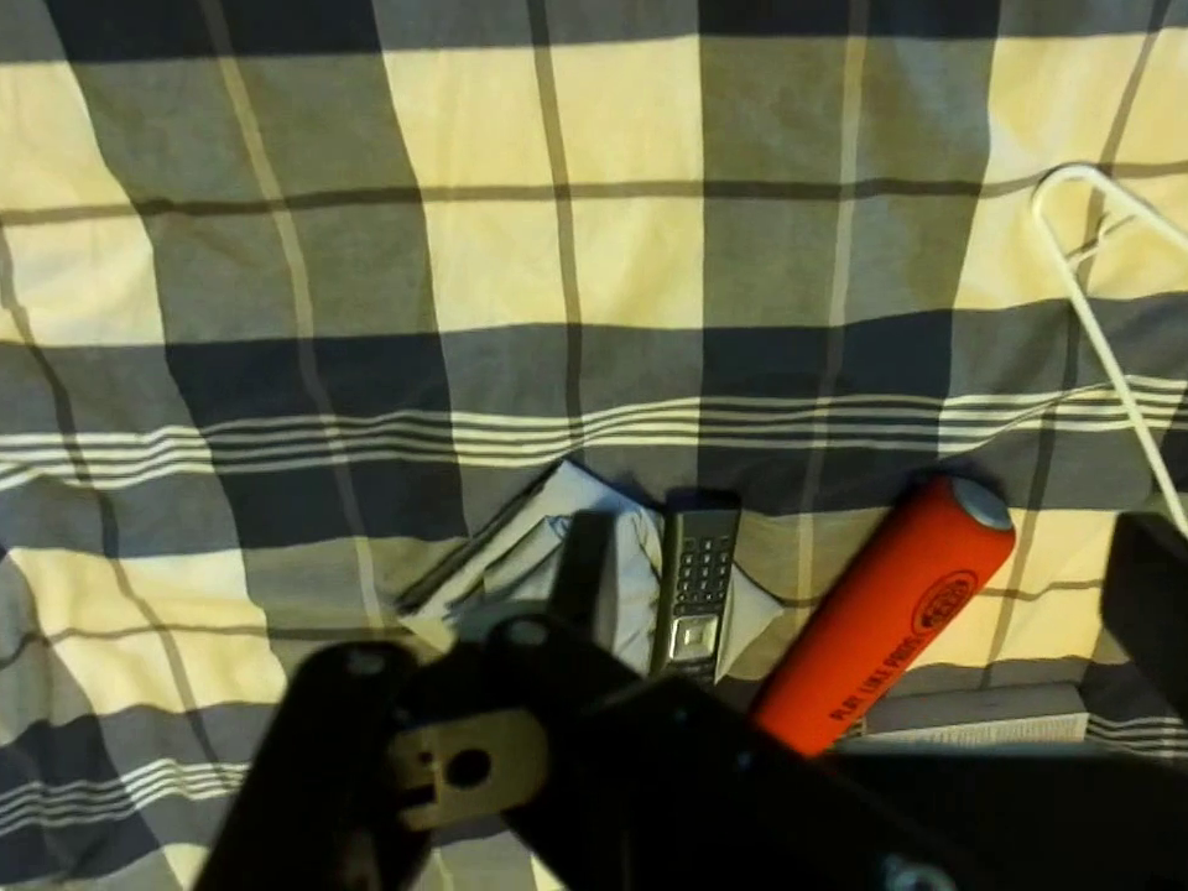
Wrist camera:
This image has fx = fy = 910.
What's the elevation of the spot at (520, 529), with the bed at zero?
1.7cm

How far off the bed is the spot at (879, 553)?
1.7cm

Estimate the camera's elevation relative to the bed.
49.4cm

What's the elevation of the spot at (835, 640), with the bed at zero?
3.0cm

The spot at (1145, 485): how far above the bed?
0.0cm

